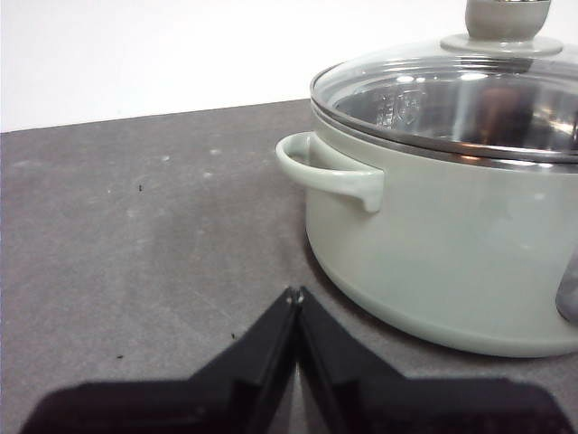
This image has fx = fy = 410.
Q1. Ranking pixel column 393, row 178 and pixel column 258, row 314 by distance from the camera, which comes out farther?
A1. That would be pixel column 258, row 314.

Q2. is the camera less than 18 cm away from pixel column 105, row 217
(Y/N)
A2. N

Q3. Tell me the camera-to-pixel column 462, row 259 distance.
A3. It's 20.3 cm away.

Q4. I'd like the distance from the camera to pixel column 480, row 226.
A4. It's about 19.2 cm away.

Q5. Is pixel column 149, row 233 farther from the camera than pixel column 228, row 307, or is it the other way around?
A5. Pixel column 149, row 233, by depth.

